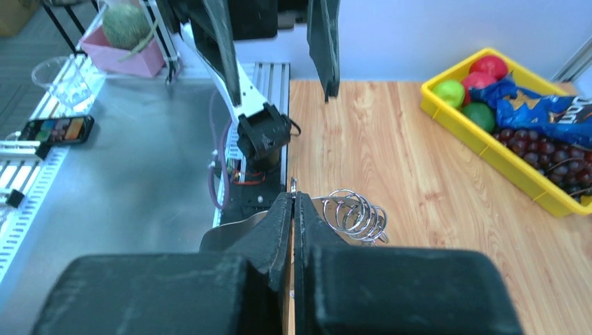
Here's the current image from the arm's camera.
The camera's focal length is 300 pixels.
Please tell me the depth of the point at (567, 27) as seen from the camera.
Its depth is about 0.676 m.
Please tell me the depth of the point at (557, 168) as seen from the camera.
Its depth is about 0.520 m.
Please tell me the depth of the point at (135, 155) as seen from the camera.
Its depth is about 0.627 m.
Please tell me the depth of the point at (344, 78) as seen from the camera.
Its depth is about 0.814 m.
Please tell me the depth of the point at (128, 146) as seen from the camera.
Its depth is about 0.640 m.
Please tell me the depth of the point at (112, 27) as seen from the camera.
Its depth is about 0.697 m.
